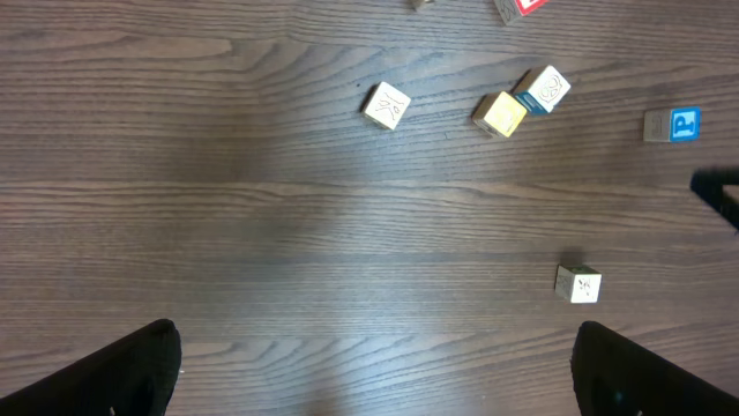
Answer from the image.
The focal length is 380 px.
Q1. What's the remaining forward stroke to the blue-lettered cream block at (543, 88)?
A1. 26.9cm

Q2. How far should the end effector advance along its axis to be level with the yellow wooden cube at (499, 116)?
A2. 25.9cm

Q3. how much up/down does the arm need to go, in the end effector's frame, to face the blue-lettered cream block at (543, 88) straight on
A3. Up by 2.3cm

